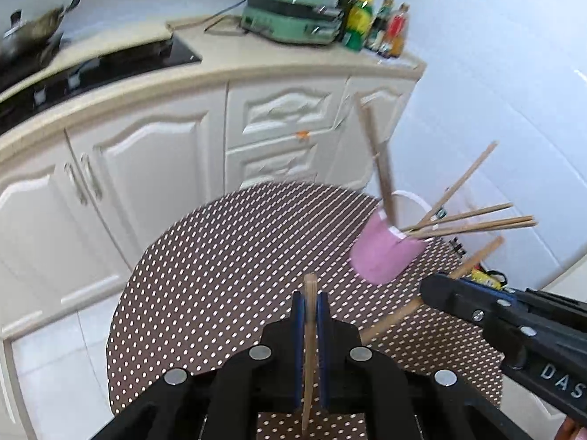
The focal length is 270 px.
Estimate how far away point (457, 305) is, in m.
0.113
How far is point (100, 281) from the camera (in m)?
0.749
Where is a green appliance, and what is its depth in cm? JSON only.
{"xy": [287, 14], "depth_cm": 61.2}
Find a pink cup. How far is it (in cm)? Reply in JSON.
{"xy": [381, 252], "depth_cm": 32.0}
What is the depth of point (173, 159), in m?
0.623
